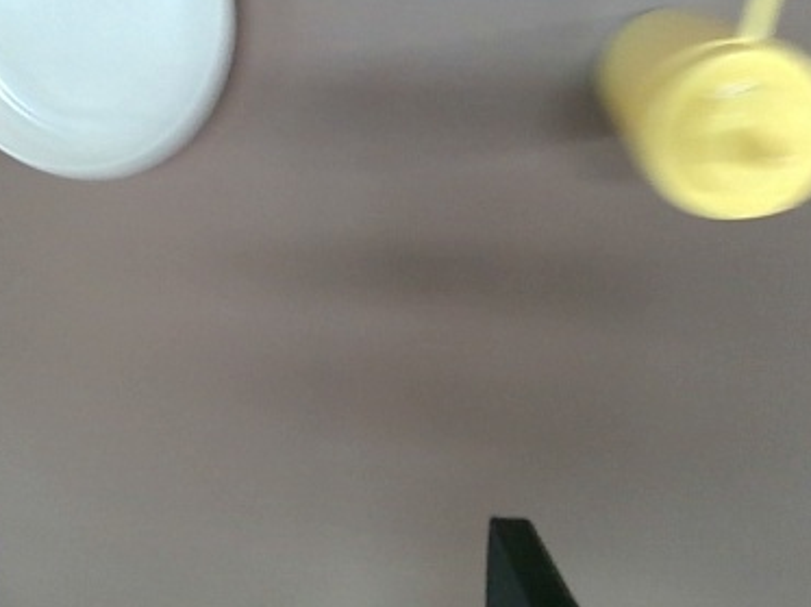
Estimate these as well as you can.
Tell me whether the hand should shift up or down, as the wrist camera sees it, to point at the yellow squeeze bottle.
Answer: up
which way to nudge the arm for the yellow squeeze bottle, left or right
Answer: right
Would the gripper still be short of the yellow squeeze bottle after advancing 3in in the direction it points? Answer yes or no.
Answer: Yes
